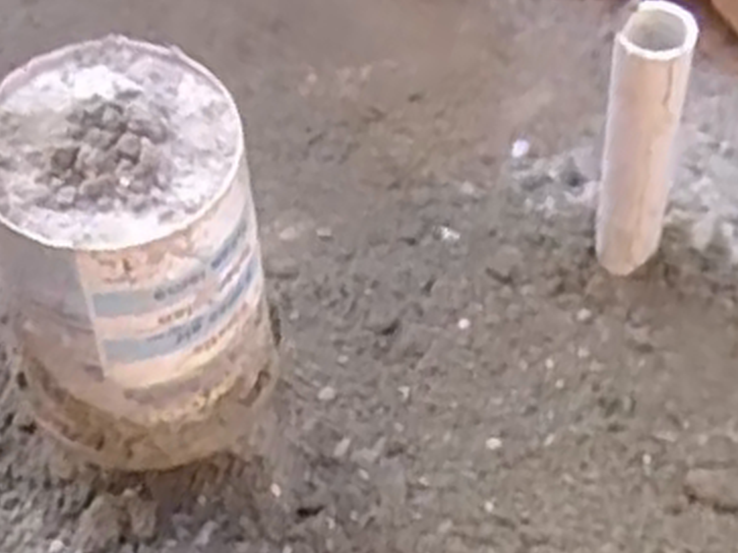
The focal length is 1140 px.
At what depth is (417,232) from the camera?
65.3 centimetres

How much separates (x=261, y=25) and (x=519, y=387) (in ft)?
1.103

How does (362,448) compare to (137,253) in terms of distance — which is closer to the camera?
(137,253)

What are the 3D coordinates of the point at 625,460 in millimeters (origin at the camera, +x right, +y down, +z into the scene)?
(125, 90, 552)

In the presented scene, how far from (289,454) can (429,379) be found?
8.4 cm

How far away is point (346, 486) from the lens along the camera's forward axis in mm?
546

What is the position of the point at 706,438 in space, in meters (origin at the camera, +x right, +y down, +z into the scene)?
(0.168, 0.080, 0.563)

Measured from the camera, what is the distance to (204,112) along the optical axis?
1.376 feet

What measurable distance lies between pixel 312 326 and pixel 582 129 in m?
0.222

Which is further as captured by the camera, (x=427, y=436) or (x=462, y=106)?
(x=462, y=106)

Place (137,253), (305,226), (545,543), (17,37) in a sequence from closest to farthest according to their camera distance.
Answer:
1. (137,253)
2. (545,543)
3. (305,226)
4. (17,37)

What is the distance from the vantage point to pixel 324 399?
59.1 centimetres

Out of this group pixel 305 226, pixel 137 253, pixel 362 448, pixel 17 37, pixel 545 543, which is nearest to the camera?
pixel 137 253

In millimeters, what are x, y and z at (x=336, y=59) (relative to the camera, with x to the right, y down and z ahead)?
(-21, -143, 753)

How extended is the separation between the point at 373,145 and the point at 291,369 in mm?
173

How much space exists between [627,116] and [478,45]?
26.7cm

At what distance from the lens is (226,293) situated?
1.451 ft

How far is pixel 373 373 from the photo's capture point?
0.599 meters

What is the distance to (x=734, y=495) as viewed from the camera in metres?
0.537

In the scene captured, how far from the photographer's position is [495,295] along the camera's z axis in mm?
607

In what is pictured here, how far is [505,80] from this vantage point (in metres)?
0.741

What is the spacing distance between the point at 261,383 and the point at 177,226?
135mm

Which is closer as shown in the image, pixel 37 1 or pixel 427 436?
pixel 427 436
